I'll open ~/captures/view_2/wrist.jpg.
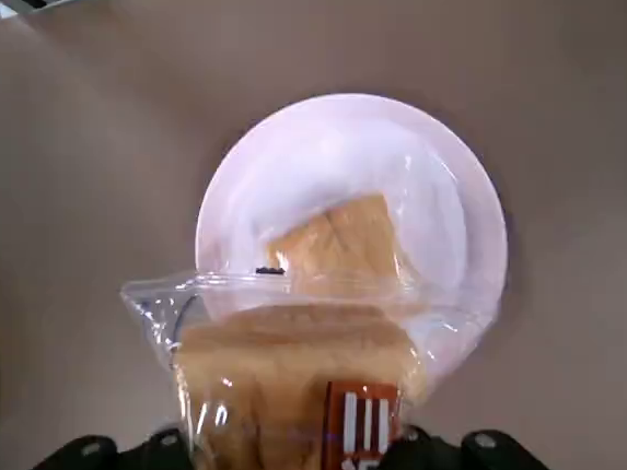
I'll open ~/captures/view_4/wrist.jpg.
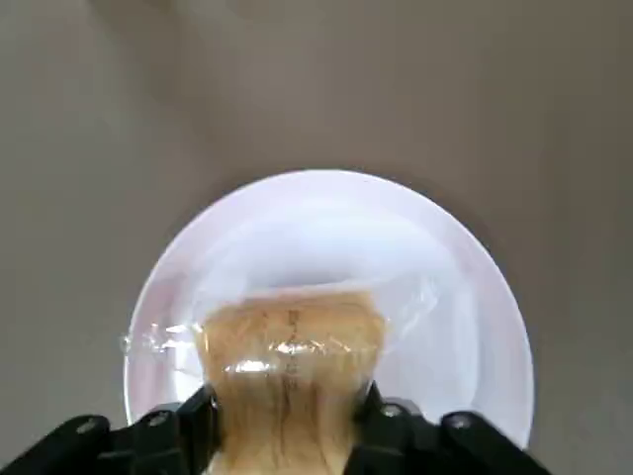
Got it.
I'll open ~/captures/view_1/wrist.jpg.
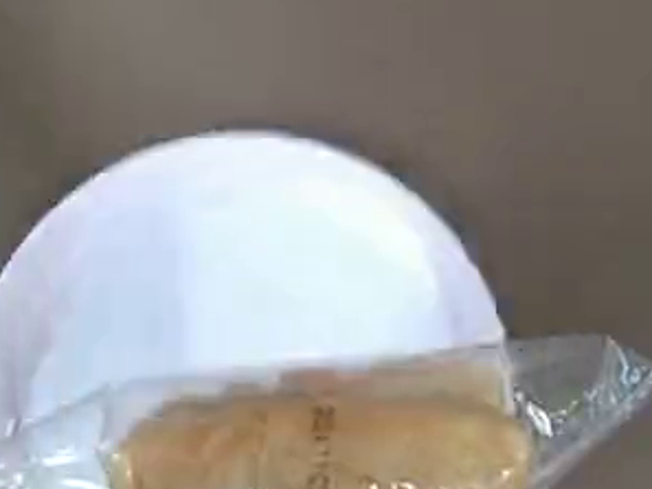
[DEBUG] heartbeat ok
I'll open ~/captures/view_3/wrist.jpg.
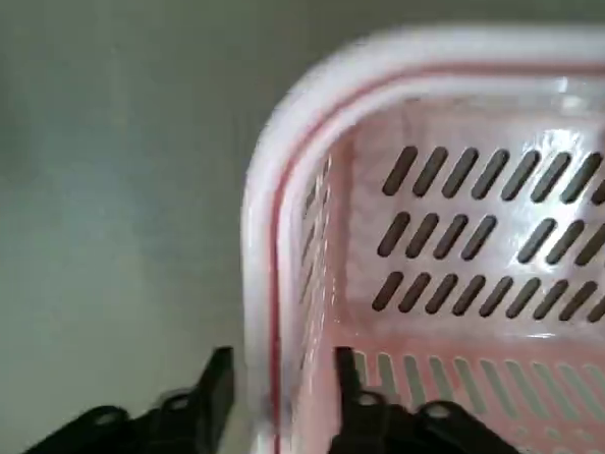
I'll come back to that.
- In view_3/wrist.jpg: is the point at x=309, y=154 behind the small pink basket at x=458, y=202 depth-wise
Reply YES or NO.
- NO
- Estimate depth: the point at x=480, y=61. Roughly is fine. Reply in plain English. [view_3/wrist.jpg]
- About 9 cm from the camera.
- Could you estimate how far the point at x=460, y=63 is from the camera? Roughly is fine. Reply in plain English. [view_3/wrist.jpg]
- Around 9 cm.
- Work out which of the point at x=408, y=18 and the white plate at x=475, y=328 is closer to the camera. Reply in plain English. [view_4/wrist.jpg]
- The white plate at x=475, y=328 is closer to the camera.
